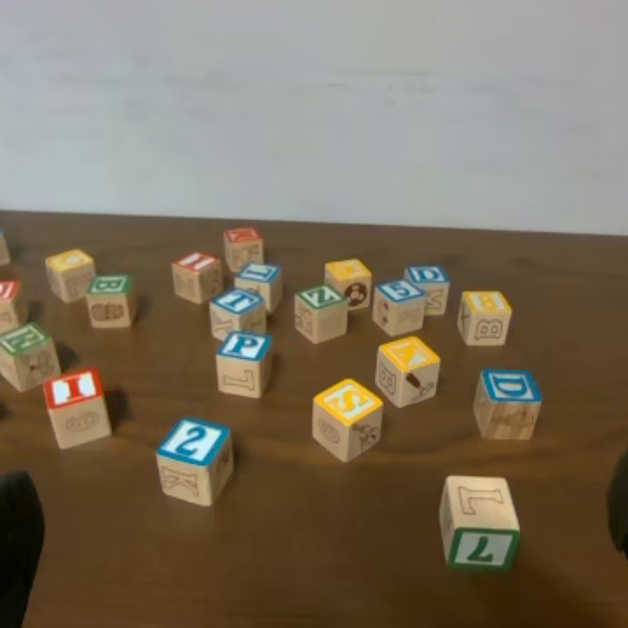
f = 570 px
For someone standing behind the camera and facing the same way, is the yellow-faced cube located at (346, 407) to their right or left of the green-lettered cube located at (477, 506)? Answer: left
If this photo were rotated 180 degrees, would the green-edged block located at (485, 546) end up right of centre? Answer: no
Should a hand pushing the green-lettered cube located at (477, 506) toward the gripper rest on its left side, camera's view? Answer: no
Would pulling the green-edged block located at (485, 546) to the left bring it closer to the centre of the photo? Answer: yes
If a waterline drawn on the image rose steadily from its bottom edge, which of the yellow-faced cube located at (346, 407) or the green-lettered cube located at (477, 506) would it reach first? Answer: the green-lettered cube
